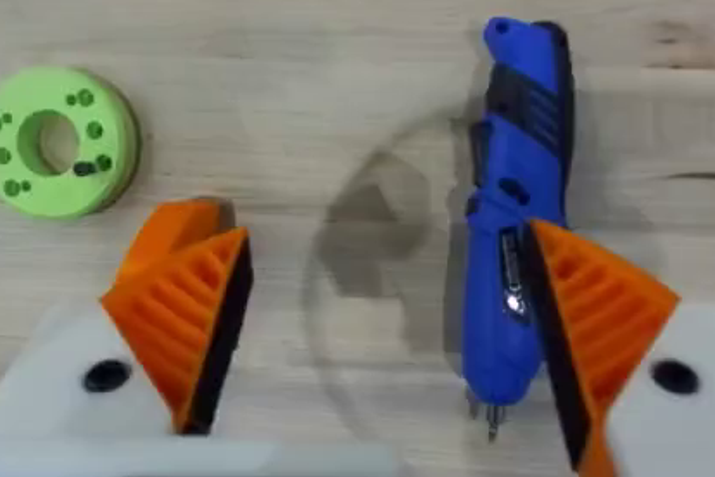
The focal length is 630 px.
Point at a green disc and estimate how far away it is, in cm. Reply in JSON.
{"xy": [40, 95], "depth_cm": 36.2}
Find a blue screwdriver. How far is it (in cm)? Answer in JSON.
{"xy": [524, 133], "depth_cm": 32.6}
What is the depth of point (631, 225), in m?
0.362
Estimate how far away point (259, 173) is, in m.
0.376
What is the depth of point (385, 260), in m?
0.373
